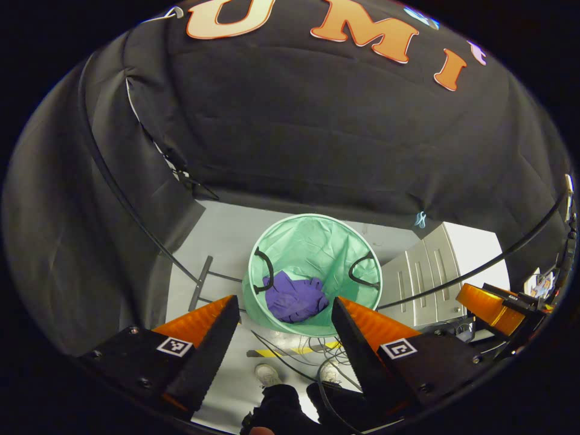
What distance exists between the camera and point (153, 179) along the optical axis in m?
0.70

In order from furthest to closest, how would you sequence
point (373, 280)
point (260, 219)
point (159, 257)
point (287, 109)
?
1. point (260, 219)
2. point (159, 257)
3. point (287, 109)
4. point (373, 280)

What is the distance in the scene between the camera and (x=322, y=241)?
0.68 metres

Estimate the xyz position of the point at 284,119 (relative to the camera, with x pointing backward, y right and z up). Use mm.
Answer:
(-651, -21, 422)

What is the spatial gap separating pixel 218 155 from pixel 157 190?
0.35m

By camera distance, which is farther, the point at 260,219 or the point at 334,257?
the point at 260,219

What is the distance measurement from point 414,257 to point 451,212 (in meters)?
0.71

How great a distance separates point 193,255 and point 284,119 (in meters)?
0.86

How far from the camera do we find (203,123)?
2.129 feet

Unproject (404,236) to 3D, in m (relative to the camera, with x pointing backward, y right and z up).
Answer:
(-1.179, 0.801, -0.149)

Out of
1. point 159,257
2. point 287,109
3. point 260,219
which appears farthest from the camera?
point 260,219

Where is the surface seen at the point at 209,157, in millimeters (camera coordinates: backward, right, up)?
(-811, -374, 321)

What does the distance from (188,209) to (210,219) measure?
0.15 metres

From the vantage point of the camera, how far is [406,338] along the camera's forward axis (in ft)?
0.22

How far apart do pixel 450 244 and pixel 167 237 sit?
49.34 inches

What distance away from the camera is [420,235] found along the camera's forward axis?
1.18 meters

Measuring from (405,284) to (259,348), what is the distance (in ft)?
2.21

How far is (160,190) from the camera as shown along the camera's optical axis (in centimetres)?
76.7

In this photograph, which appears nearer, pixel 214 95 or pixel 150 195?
pixel 214 95

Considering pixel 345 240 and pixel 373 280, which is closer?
pixel 373 280

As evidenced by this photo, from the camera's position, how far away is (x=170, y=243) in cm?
89.8

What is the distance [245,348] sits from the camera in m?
0.61

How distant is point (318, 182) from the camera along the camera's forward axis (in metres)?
0.95
